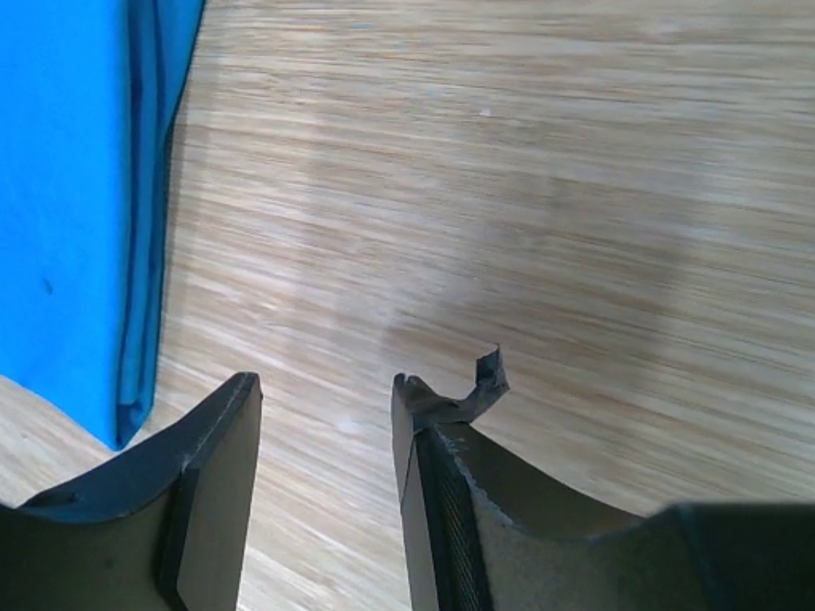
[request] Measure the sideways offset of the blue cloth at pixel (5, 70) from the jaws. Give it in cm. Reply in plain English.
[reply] To line the gripper up with the blue cloth at pixel (5, 70), it needs to move 11.0cm to the left.
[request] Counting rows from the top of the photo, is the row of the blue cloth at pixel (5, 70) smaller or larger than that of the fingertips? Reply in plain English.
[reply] The row number is smaller for the blue cloth at pixel (5, 70).
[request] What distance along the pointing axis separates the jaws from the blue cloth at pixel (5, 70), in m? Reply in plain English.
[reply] The along-axis distance from the fingertips to the blue cloth at pixel (5, 70) works out to 0.116m.
